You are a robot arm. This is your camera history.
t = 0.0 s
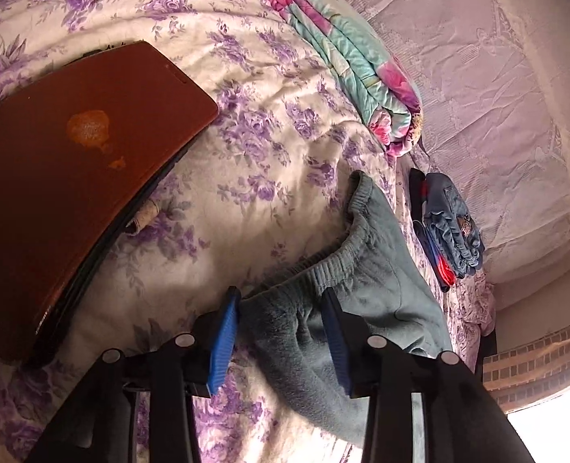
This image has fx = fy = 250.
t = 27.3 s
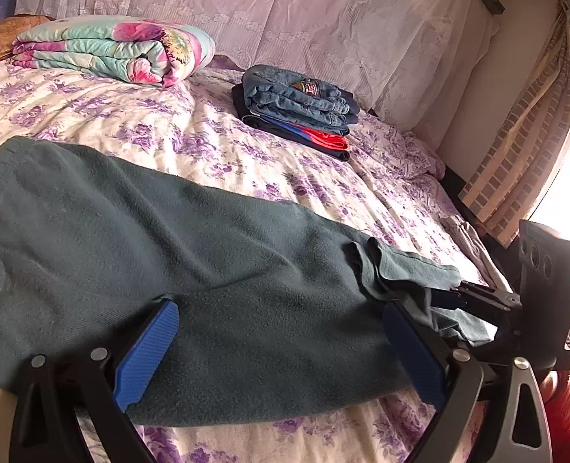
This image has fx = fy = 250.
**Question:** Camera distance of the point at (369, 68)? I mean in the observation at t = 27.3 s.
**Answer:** 0.684 m

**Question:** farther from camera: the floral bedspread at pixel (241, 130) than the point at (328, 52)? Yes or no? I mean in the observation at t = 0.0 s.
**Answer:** no

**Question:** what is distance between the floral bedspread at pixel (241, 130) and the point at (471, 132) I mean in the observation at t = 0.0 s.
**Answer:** 0.825 m

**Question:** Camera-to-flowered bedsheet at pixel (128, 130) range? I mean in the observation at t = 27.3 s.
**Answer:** 0.184 m

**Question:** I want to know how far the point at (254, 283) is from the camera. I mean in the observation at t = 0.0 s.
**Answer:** 0.119 m

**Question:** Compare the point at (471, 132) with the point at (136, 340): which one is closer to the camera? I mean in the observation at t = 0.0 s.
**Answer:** the point at (136, 340)

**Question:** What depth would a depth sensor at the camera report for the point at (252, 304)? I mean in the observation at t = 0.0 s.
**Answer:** 0.110 m

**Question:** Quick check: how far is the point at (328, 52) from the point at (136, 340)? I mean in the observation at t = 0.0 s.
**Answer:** 0.451 m

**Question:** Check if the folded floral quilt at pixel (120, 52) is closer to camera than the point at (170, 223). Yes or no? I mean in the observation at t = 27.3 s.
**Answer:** no

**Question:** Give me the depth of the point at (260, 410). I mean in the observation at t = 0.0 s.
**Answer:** 0.091 m

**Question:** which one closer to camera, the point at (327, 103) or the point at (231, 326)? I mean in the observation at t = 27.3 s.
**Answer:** the point at (231, 326)

